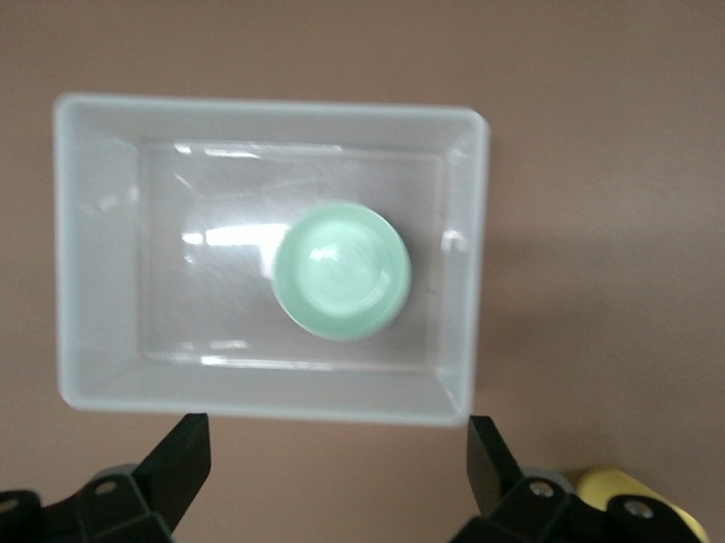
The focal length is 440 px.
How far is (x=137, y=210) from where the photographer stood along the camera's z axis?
422mm

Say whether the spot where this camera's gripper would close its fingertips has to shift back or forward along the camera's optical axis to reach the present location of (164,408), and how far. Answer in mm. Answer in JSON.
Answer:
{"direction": "forward", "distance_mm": 179}

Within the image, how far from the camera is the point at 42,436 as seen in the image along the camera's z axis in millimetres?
445

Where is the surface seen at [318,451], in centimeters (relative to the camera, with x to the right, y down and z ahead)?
(-4.8, 18.0, 44.8)

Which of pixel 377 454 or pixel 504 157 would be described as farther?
pixel 377 454

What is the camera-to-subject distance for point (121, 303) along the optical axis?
0.409m

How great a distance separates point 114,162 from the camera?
1.264ft

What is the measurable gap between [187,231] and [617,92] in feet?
1.429

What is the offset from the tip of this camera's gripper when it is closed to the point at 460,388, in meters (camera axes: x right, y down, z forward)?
(0.086, 0.028, 0.188)

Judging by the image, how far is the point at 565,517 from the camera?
3.81 inches

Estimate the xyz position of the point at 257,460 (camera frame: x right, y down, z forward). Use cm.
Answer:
(-11.1, 19.0, 44.9)

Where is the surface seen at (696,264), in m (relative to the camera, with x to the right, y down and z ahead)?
(0.326, -0.012, 0.430)

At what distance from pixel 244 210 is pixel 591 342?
36.8 centimetres

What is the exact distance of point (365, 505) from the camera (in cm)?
45.2

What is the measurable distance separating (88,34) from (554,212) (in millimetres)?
476

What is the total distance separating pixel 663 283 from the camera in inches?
16.98

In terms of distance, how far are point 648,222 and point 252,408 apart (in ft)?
1.336

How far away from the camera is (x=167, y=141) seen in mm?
418

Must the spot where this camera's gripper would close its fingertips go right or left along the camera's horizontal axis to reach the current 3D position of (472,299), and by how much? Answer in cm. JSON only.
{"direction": "right", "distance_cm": 9.1}

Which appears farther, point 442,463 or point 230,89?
point 442,463

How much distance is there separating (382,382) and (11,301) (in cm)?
37.6

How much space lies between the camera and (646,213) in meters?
0.425

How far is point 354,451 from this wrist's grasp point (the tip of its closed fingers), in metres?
0.307

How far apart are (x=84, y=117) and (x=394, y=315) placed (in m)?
0.313
